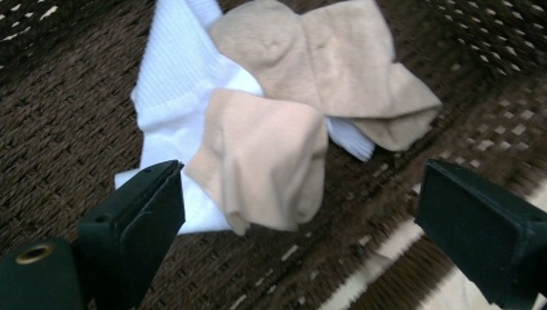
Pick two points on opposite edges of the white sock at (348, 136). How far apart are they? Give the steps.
Actual size ≈ 1.6 cm
Opposite edges: (342, 146), (355, 128)
Size in pixels = √((355 − 342)² + (146 − 128)²) = 22 px
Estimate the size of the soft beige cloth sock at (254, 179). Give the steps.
Actual size ≈ 8.2 cm
Opposite edges: (244, 231), (270, 99)
Size in pixels = √((270 − 244)² + (231 − 99)²) = 135 px
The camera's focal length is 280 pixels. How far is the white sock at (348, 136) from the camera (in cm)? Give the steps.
Depth = focal length × actual size ÷ size in pixels = 280 × 1.6 ÷ 22 = 20.4 cm
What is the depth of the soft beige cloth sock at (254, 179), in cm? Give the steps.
Depth = focal length × actual size ÷ size in pixels = 280 × 8.2 ÷ 135 = 17.0 cm
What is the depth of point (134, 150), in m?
0.206
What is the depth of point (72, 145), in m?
0.201
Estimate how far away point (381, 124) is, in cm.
20.7
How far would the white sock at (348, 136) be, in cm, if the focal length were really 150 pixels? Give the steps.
Depth = focal length × actual size ÷ size in pixels = 150 × 1.6 ÷ 22 = 10.9 cm
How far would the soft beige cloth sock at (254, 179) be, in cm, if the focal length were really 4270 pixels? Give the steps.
Depth = focal length × actual size ÷ size in pixels = 4270 × 8.2 ÷ 135 = 259.4 cm
